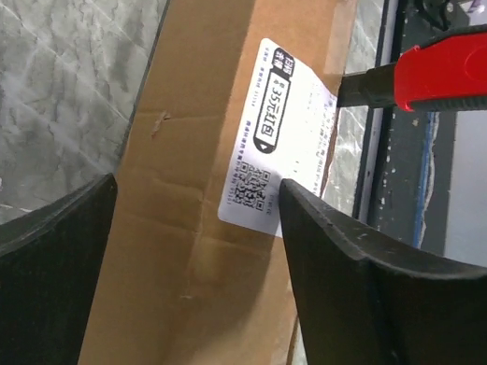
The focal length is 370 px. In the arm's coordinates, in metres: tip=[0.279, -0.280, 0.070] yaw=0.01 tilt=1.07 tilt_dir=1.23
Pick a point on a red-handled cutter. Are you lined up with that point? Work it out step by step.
Red-handled cutter: pixel (454, 71)
Where the gripper would land, going straight down: (195, 186)
Offset right in the picture ≈ 0.079 m
Offset up in the picture ≈ 0.045 m
Picture right, in the arm's axes = (cos(yaw), sin(yaw)) = (cos(0.01), sin(0.01)) = (1.000, 0.010)
Picture up, in the arm's axes = (-sin(yaw), cos(yaw)) = (-0.010, 1.000)
Move = offset right × picture right + offset up × picture up = 0.079 × (1.000, 0.010) + 0.045 × (-0.010, 1.000) = (0.079, 0.046) m
Goal = tip + move = (0.279, -0.280) + (0.079, 0.046) = (0.358, -0.234) m
Distance to move = √(0.079² + 0.046²) = 0.091 m
Lined up (within 0.02 m)? 0.091 ≥ 0.02, so no
